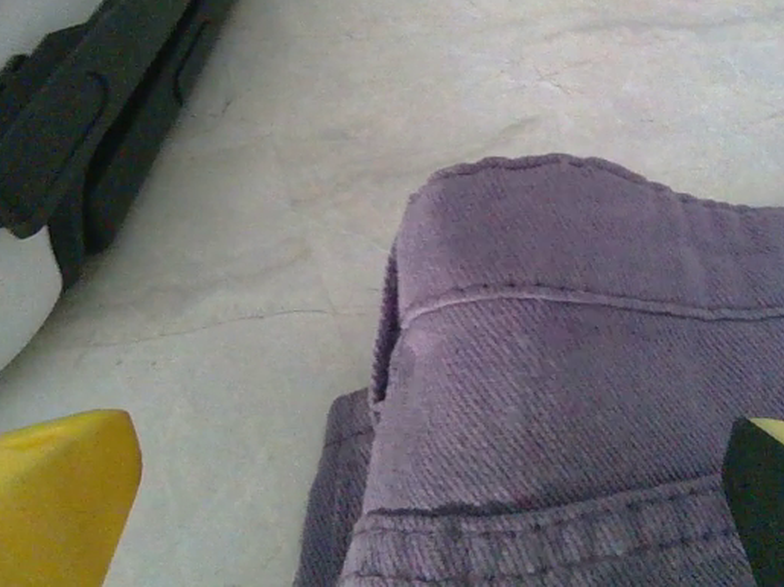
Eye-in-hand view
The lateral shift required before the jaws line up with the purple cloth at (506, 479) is 1.2 centimeters right.
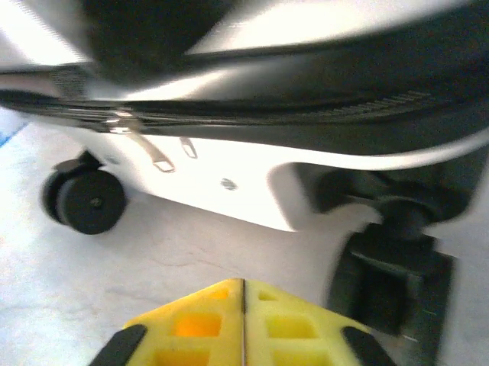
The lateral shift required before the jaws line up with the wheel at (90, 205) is 13.0 centimeters left.
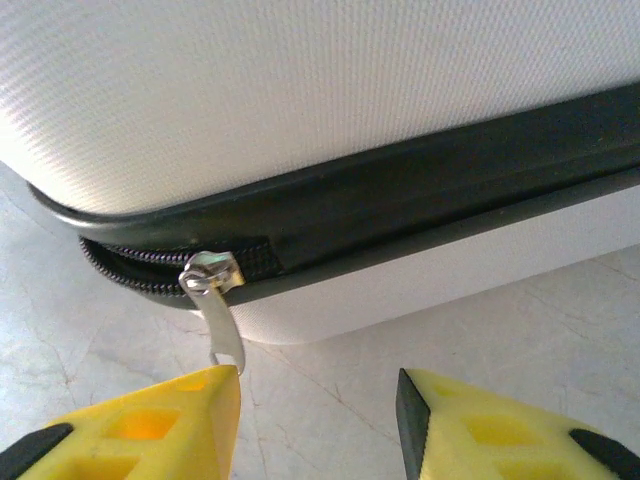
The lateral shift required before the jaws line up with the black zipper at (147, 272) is 4.3 centimeters left.
